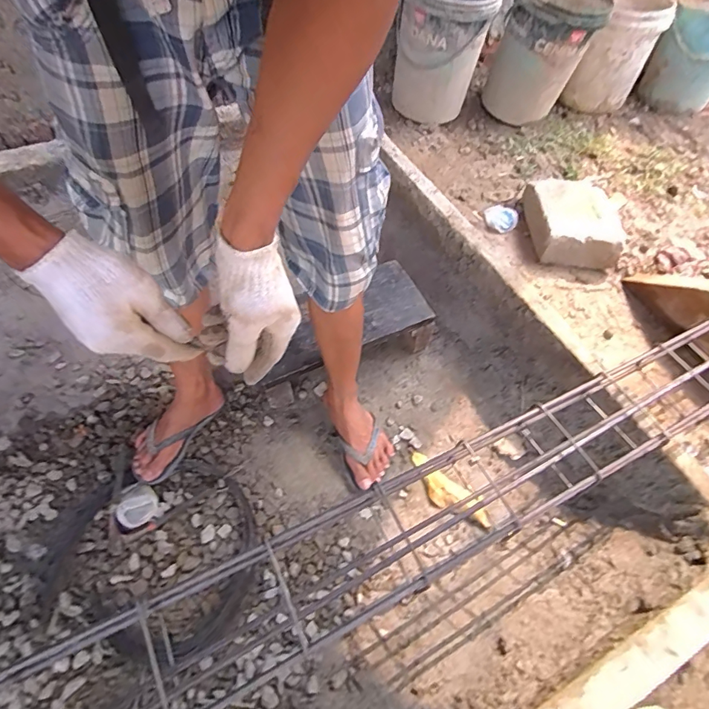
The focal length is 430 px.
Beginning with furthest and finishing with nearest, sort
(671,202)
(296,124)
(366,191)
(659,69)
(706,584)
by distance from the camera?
(659,69)
(671,202)
(706,584)
(366,191)
(296,124)

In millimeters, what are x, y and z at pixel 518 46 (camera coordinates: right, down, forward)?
(533, -1002, 1387)

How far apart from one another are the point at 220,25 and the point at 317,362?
1.978 feet

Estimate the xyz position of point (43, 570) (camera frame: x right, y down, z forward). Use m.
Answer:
(-0.581, 0.403, 0.797)

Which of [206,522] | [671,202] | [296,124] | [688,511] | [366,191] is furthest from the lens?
[671,202]

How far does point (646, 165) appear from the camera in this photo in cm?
141.6

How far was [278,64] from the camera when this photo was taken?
0.328m

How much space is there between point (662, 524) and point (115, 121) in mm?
1049

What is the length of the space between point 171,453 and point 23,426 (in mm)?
357

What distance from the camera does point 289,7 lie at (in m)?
0.309

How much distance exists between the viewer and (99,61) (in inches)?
17.89

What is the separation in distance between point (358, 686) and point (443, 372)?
2.155 feet

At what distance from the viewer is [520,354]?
3.294 feet

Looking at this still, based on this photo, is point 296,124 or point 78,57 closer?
point 296,124

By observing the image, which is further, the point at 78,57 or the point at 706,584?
the point at 706,584

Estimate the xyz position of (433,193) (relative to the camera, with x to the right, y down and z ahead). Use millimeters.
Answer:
(205, -416, 1104)

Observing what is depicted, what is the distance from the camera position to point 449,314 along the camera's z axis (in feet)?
3.596

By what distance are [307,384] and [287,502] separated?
0.933 feet

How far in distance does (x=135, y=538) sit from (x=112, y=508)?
76 millimetres

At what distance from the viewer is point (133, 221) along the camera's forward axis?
58.3 centimetres

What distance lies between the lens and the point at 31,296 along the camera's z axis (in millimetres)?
1128

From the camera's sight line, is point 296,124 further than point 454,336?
No

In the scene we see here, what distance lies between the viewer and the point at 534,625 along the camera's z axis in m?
0.728
